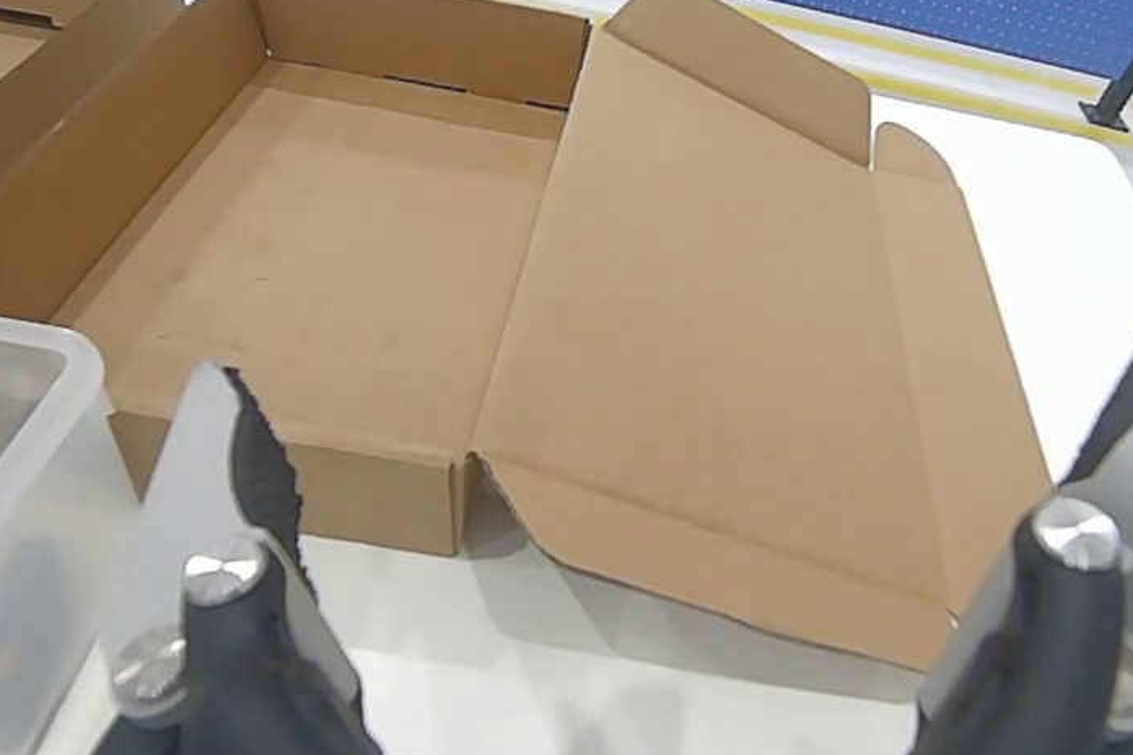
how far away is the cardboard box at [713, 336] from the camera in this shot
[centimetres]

34.5 cm.

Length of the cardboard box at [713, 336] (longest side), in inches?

19.0 in.

